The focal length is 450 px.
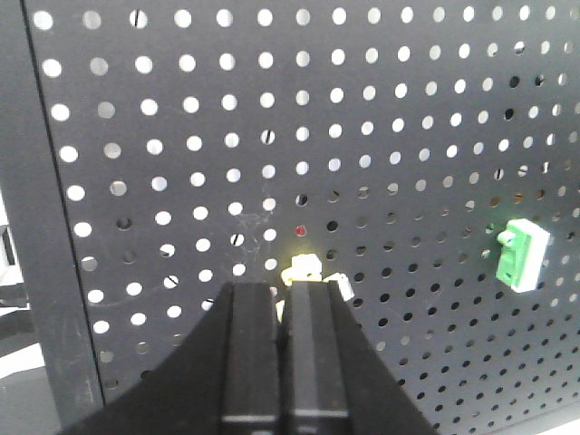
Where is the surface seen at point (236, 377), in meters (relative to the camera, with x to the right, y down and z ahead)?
(-0.007, 0.031, 0.076)

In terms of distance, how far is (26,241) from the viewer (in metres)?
0.18

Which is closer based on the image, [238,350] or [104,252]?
[238,350]

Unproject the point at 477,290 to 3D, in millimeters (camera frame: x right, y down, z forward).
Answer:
(116, 55, 264)

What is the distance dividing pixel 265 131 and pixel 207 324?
11.7 centimetres

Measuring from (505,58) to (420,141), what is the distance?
0.06 metres

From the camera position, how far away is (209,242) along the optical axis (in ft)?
0.67

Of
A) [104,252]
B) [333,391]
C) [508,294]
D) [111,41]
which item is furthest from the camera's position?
[508,294]

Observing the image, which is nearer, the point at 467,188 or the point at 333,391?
the point at 333,391

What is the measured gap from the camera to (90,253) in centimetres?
19.2

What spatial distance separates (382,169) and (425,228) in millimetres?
45

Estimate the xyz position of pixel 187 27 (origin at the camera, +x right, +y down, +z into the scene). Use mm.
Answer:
(-35, -65, 171)

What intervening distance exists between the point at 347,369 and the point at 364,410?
11 mm

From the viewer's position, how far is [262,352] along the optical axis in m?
0.08

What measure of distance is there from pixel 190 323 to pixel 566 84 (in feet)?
0.75

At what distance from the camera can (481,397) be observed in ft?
1.01

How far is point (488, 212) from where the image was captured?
0.24 metres

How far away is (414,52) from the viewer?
19.9 centimetres

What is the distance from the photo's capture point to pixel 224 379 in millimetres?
75

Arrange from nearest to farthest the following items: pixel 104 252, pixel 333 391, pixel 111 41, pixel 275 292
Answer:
pixel 333 391, pixel 111 41, pixel 104 252, pixel 275 292

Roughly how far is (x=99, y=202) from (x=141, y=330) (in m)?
0.07

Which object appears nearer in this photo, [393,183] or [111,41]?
[111,41]

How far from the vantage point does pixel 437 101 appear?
0.690 ft
